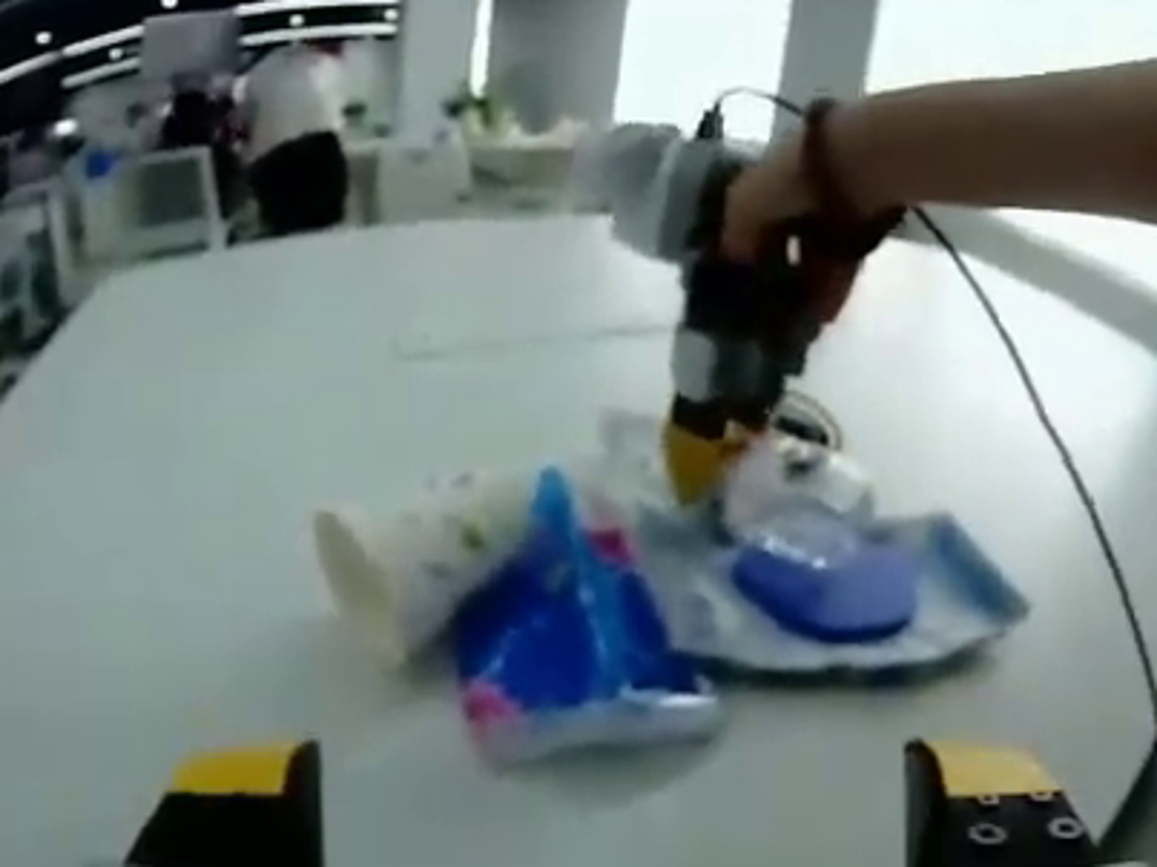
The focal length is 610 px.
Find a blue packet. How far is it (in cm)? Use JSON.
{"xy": [569, 664], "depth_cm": 22.9}
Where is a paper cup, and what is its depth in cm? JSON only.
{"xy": [403, 564], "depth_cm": 22.1}
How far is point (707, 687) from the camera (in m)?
0.251
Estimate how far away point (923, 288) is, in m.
1.039
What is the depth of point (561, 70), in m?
4.360
